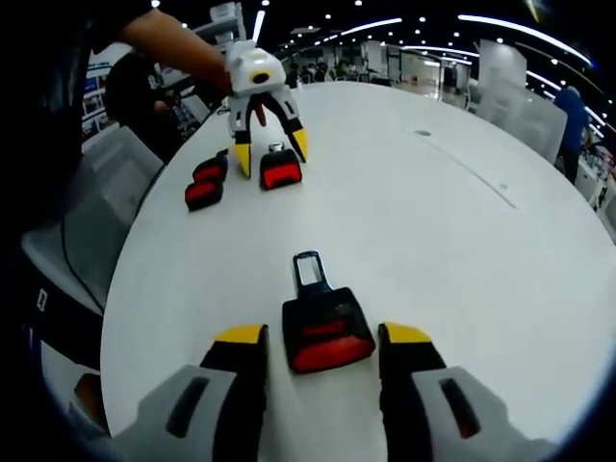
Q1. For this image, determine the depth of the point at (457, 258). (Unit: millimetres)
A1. 153 mm

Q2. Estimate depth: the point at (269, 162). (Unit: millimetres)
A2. 238 mm

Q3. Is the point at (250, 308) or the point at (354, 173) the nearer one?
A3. the point at (250, 308)

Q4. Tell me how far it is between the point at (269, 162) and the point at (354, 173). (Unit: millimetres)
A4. 112 mm

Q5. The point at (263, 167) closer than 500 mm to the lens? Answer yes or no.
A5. yes

